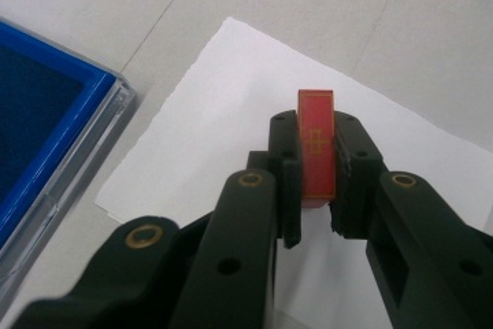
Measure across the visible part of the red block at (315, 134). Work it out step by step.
Actual size ≈ 3.5 cm
Endpoints: (315, 89), (317, 197)
Size in pixels = √((317 - 315)² + (197 - 89)²) = 108 px
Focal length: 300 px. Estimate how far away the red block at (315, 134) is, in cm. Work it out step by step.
Distance = focal length · actual size / size in pixels = 300 · 3.5 / 108 = 9.7 cm
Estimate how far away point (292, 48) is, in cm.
14.0
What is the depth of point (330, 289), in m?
0.119
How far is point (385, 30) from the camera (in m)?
0.147
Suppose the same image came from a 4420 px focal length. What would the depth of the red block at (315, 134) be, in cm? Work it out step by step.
Distance = focal length · actual size / size in pixels = 4420 · 3.5 / 108 = 143.2 cm
